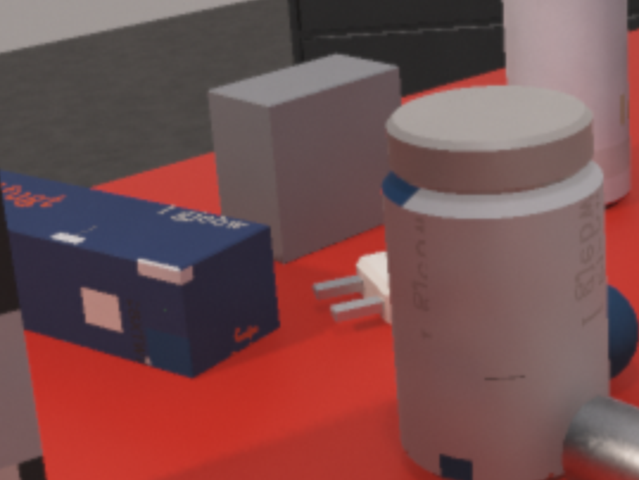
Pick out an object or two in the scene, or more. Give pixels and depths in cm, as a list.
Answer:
- box [305,150]: 57.9 cm

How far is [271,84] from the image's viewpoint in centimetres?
59.0

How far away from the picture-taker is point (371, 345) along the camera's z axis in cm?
50.8

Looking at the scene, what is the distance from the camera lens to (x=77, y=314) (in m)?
0.526

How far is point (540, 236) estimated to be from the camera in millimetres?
377

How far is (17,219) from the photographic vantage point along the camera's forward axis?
54.3cm

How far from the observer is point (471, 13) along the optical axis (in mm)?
2006

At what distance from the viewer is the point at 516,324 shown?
0.385 metres
